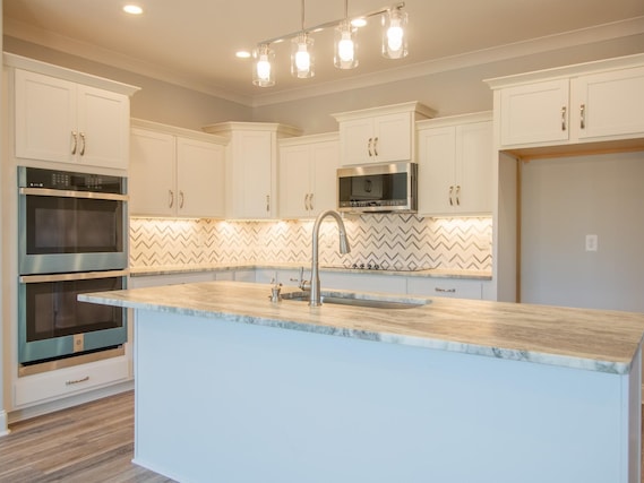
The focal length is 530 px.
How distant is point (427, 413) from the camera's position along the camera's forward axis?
179 cm

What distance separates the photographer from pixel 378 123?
182 inches

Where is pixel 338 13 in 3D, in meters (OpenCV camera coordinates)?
(0.12, -1.56, 3.64)

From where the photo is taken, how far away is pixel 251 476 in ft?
7.62

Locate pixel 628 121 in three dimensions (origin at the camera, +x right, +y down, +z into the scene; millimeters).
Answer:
(1937, -757, 3319)

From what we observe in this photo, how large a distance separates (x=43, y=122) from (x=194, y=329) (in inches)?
77.0

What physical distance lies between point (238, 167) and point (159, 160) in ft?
2.86

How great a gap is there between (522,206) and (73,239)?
133 inches

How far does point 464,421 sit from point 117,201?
3.10 metres

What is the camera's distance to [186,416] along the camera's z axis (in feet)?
8.41

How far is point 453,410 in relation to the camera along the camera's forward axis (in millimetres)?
1738

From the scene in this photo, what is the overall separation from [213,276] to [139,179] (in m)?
1.07

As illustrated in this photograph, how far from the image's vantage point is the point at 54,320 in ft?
11.8

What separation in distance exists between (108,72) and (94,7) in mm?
1069

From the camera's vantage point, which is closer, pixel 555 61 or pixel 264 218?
pixel 555 61

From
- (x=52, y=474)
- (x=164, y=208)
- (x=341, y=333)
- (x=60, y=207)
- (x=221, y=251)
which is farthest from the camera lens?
(x=221, y=251)

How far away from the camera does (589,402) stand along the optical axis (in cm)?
148

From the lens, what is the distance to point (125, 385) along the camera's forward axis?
4137 mm

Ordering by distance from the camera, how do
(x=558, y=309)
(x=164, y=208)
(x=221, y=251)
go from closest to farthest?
(x=558, y=309) → (x=164, y=208) → (x=221, y=251)

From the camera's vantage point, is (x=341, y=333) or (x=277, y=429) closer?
(x=341, y=333)

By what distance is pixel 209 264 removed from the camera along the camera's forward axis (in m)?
5.34

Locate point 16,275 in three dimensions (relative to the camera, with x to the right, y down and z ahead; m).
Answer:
(-1.91, 0.21, 3.37)

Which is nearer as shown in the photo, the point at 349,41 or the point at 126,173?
the point at 349,41
